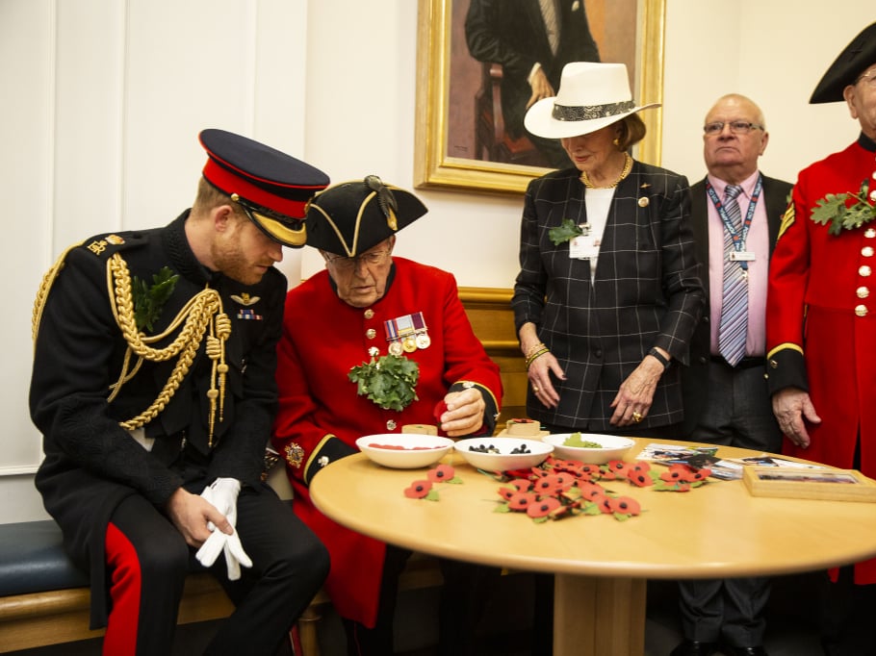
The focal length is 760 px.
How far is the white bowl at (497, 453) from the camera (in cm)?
171.7
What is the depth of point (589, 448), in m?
1.819
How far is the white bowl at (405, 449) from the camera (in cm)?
178.9
